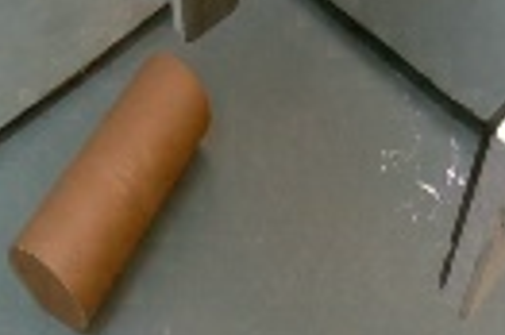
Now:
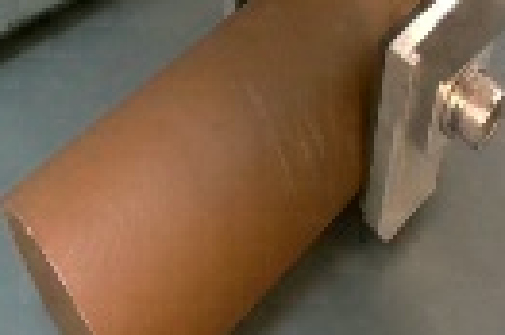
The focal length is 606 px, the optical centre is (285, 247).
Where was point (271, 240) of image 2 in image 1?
[120, 233]
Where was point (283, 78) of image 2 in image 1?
[120, 163]
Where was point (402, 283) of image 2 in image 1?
[194, 245]
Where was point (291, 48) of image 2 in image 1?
[123, 148]
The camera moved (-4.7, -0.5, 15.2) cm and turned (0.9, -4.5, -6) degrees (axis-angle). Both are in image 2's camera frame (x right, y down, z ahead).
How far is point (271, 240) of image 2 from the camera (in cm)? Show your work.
In image 1: (120, 233)
Lens distortion: small
Corrected for the turn = (120, 233) rotated by (-0.9, 4.5, 6) degrees = (172, 228)
Shift in x = 172 - 271 = -99 px
Pixels from centre = 172 - 285 = -113 px
Depth = (focal length * move right - pixels from centre * move ahead) / shift = (606 * (-4.7) - (-113) * 15.2) / (-99) = (-2848.2 - (-1717.6)) / (-99) = -1130.6 / (-99) = 11.4 cm
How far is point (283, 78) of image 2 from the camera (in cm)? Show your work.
In image 1: (120, 163)
Lens distortion: small, but non-square pixels can throw off triangulation
Depth by eye ~ 11.3 cm
